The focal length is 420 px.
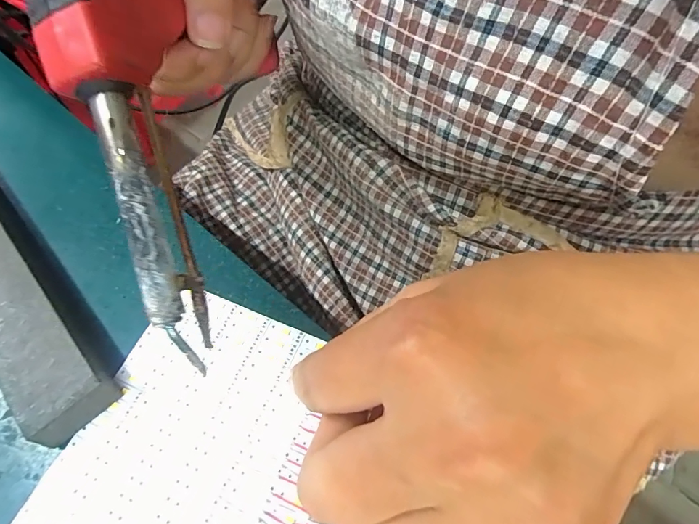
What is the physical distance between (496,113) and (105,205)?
20.7 centimetres

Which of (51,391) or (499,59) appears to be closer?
(499,59)

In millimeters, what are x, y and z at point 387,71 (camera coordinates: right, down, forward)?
(15, -76, 170)

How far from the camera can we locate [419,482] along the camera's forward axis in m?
0.098

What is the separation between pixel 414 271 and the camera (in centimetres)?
24.9

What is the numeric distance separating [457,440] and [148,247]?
0.119 meters

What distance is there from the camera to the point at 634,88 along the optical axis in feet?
0.401

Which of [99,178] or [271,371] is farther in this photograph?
[99,178]

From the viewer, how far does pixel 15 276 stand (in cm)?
18.6

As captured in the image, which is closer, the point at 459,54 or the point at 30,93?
the point at 459,54

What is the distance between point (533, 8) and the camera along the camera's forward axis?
0.128m

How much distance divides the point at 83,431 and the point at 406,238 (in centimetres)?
18.1

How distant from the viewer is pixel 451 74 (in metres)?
0.149

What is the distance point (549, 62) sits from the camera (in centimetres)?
13.1

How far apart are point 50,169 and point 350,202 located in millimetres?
183

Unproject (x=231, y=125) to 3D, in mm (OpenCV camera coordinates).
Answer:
(-108, -124, 380)

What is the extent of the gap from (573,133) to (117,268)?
209 mm

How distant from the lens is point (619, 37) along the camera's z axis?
0.118 metres

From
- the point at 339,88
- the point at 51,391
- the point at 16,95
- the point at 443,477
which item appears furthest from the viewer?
the point at 16,95

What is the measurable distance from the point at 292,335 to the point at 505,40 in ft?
0.459

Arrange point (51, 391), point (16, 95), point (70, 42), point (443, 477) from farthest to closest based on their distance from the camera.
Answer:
1. point (16, 95)
2. point (51, 391)
3. point (70, 42)
4. point (443, 477)

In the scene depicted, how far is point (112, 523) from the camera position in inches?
6.08

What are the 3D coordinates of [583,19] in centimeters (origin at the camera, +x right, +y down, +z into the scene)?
(6.5, -6.8, 12.1)
